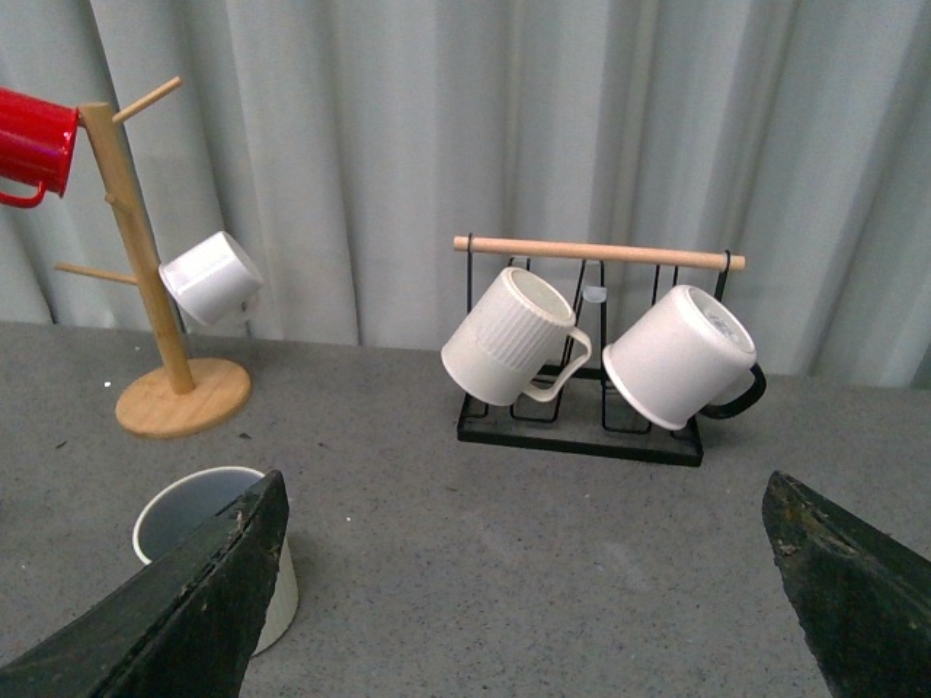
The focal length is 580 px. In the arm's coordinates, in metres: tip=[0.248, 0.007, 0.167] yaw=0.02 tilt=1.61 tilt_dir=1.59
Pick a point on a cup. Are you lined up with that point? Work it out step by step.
Cup: pixel (518, 326)
Where the gripper would land if lowered vertically: below the image
Gap right in the image ≈ 0.028 m
Gap up in the image ≈ 0.346 m
Image right, in the arm's axes = (cos(yaw), sin(yaw)) = (cos(0.02), sin(0.02)) = (1.000, 0.020)
Image up, in the arm's axes = (-sin(yaw), cos(yaw)) = (-0.020, 1.000)
Move = gap right × image right + gap up × image up = 0.028 × (1.000, 0.020) + 0.346 × (-0.020, 1.000) = (0.021, 0.347) m
Goal = tip + move = (0.248, 0.007) + (0.021, 0.347) = (0.269, 0.354) m
Distance to move = √(0.021² + 0.347²) = 0.348 m
Lined up (within 0.02 m)? 0.348 ≥ 0.02, so no
